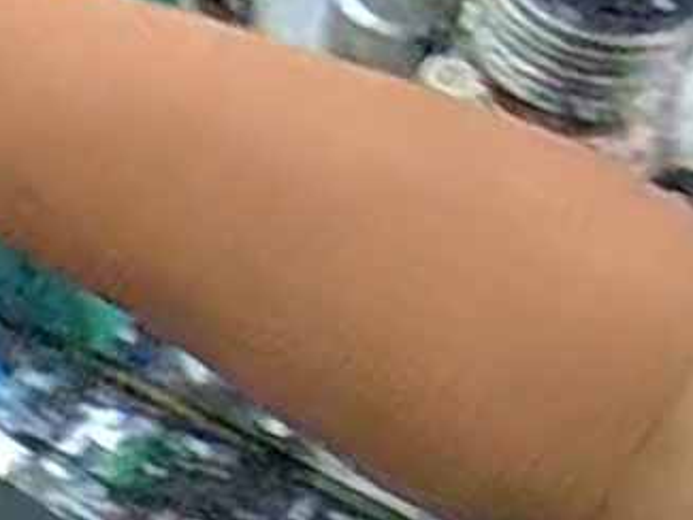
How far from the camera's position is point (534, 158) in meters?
0.35

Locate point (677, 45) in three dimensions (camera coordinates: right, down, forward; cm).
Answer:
(15.0, -9.7, 72.9)

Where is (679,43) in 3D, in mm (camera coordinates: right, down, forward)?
(151, -99, 731)

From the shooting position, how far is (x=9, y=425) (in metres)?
0.69

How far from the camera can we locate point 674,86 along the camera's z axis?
75.1 centimetres

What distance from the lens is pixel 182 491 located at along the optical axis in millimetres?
674

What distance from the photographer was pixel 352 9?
748mm

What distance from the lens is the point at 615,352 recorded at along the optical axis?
1.134 feet

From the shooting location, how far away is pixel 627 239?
0.35m

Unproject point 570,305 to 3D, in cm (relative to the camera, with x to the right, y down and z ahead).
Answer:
(4.8, 1.0, 34.3)

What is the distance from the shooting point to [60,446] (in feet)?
2.24

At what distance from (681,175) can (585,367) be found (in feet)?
1.31

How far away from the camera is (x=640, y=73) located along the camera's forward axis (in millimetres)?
739
